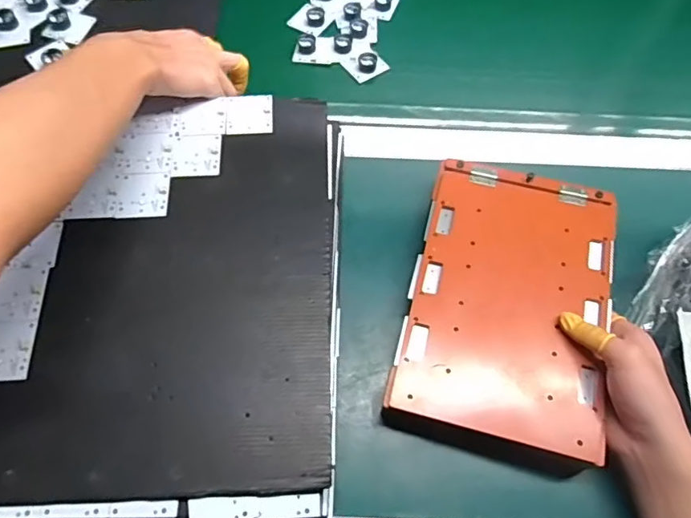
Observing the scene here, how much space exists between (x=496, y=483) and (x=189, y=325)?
27.7cm

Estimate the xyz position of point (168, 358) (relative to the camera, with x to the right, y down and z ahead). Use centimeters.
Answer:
(-13.9, 7.8, 40.2)

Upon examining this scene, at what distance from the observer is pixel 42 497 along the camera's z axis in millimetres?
361

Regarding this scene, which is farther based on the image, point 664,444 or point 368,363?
point 368,363

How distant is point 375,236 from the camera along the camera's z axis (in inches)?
20.44

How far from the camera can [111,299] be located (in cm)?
42.2

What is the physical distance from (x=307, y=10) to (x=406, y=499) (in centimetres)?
55.9

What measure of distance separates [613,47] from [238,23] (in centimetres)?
79.0

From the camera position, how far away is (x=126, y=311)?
0.42 m

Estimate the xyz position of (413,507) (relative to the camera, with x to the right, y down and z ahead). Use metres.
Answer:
(0.053, 0.194, 0.398)

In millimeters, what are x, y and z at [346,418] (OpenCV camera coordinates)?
(1, 133, 425)

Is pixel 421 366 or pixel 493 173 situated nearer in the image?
pixel 421 366

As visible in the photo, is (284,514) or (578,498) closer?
(284,514)

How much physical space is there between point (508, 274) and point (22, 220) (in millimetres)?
360

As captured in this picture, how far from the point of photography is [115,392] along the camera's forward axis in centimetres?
39.0

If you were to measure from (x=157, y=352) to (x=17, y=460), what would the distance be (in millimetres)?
118

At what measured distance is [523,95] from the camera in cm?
116.8

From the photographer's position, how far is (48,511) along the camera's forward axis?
0.36 metres

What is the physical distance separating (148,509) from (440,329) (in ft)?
0.83

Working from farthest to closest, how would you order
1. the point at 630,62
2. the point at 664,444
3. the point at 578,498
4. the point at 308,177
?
the point at 630,62, the point at 308,177, the point at 578,498, the point at 664,444

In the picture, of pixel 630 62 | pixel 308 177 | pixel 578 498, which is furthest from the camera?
pixel 630 62

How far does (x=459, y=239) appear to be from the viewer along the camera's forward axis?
459mm

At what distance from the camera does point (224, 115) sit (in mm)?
508
